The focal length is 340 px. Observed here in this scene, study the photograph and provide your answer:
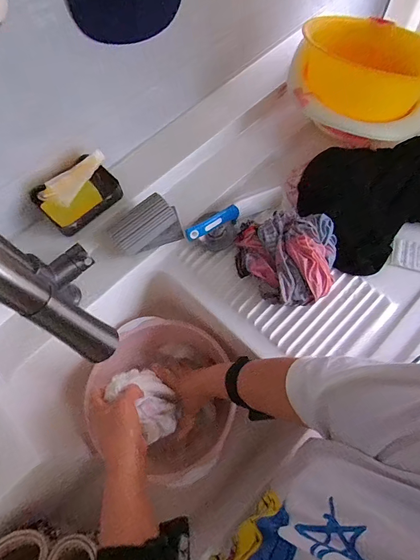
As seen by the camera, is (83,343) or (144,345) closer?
(83,343)

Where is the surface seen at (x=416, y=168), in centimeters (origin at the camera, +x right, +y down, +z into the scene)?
(36.9, -19.9, 59.0)

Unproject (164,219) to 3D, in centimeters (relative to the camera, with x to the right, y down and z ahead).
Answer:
(-7.5, -10.2, 57.8)

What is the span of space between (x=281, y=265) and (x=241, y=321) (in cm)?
12.0

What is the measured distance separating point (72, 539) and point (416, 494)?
0.478 metres

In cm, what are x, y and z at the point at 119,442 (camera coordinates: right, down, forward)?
(-11.1, 20.3, 42.3)

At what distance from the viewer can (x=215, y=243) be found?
2.065ft

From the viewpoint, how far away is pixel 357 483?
0.256 m

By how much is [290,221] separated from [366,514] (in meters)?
0.423

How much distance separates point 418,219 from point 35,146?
689mm

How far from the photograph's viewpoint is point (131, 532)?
374 millimetres

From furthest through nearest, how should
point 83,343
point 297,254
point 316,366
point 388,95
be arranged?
point 388,95 → point 297,254 → point 316,366 → point 83,343

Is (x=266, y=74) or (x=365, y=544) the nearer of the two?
(x=365, y=544)

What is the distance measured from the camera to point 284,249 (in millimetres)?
530

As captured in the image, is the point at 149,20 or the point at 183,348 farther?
the point at 183,348

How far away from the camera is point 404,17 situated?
0.682m

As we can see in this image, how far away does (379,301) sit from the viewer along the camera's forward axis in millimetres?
568

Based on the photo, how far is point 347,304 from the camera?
1.860ft

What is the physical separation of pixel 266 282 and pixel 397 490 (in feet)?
1.145

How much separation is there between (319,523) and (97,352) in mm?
226

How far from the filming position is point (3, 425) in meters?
0.482

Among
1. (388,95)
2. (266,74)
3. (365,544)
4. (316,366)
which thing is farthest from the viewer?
(266,74)

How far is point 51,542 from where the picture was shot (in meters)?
0.482
